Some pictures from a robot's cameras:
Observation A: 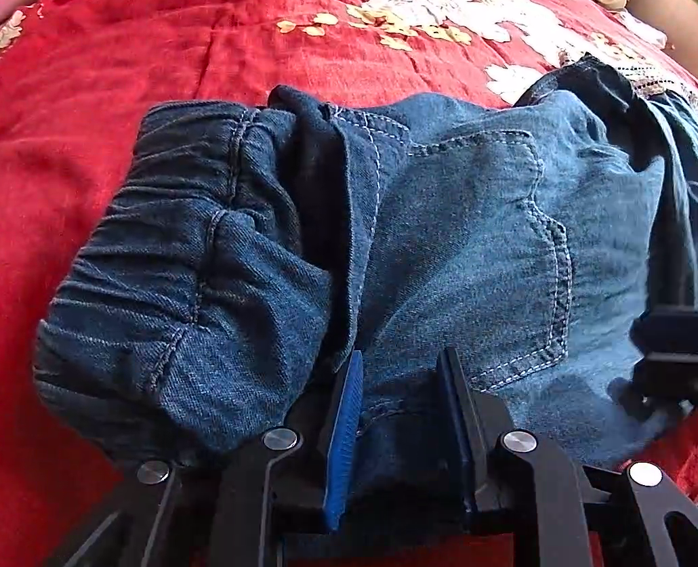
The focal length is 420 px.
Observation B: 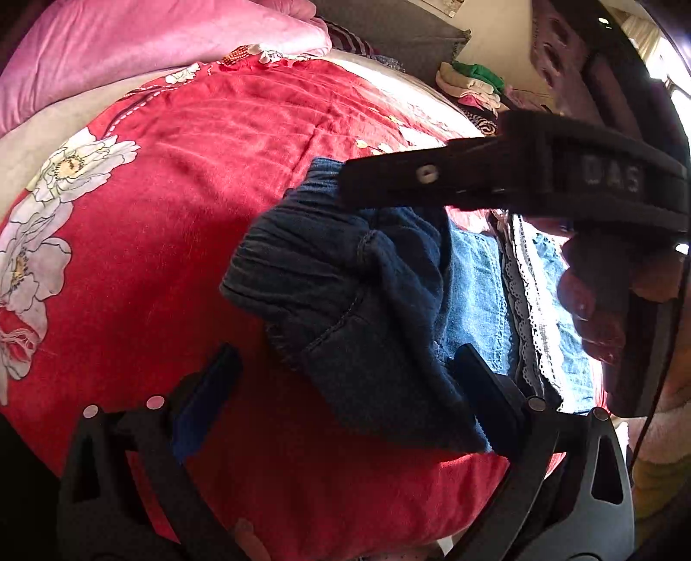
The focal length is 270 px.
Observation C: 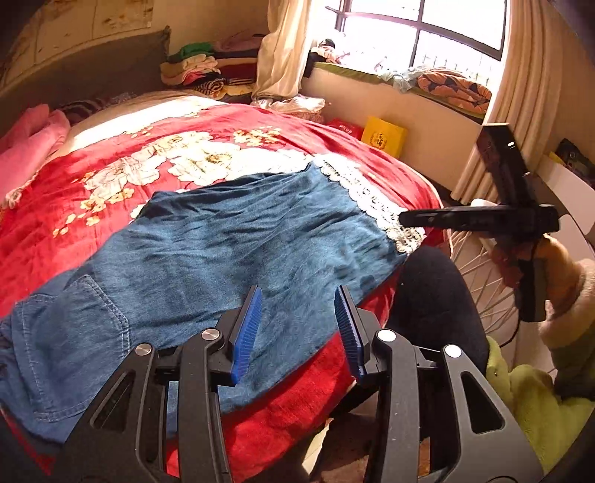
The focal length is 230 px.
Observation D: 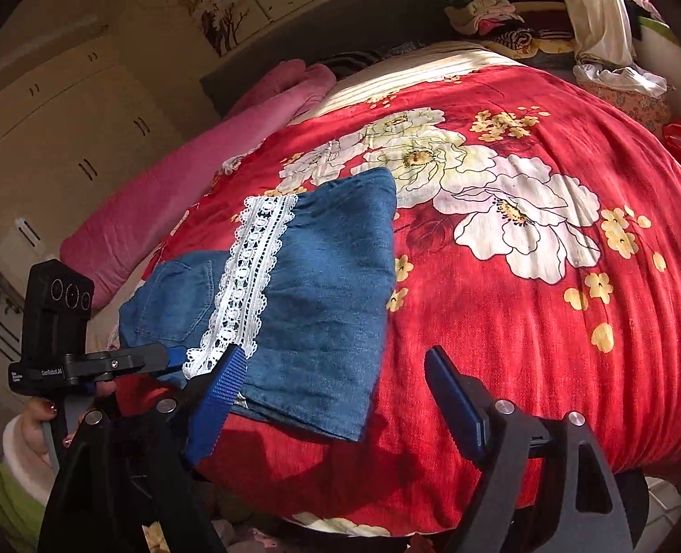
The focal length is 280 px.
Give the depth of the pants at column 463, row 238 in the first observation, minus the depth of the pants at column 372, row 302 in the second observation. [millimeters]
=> 55
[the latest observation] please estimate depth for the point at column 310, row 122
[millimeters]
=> 621
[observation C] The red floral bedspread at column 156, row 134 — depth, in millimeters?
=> 458
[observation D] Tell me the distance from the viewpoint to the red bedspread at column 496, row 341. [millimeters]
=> 137
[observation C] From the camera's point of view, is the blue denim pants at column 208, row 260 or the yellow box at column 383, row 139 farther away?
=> yellow box
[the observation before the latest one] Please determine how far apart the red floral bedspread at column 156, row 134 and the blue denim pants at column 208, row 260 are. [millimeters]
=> 476
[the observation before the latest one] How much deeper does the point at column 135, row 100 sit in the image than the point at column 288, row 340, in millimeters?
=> 878
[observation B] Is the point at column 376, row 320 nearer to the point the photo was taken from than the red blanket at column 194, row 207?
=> Yes.
